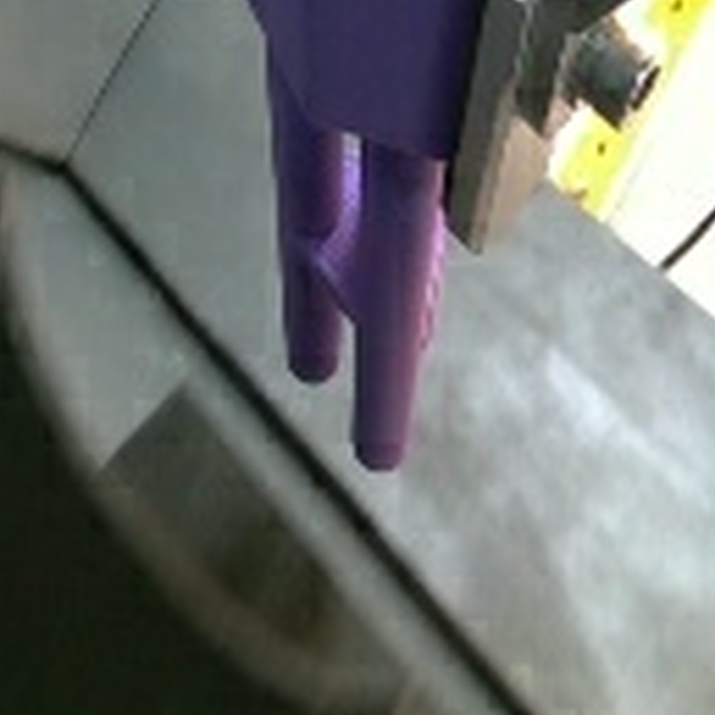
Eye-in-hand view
(1) Depth reading at the surface at (678,690), in mm? Tell me briefly.
Solution: The camera is 361mm from the surface at (678,690).
(2) Judging by depth only, is the surface at (8,346) nearer to the viewer than the surface at (501,108)? (Y/N)
Solution: N
(3) Estimate depth: the surface at (418,612). (Unit: mm) Tell me briefly.
Solution: Its depth is about 376mm.
(4) What's the range from the camera to the surface at (235,712), in mm? Tell me briefly.
Solution: About 147mm from the camera.
(5) Which object, the surface at (346,69) or the surface at (606,324), has more distance to the camera? Tell me briefly.
Solution: It would be the surface at (606,324).
(6) How far are the surface at (8,346) and the surface at (501,108) from each other, in mm? Tell me briefly.
Solution: About 108mm apart.
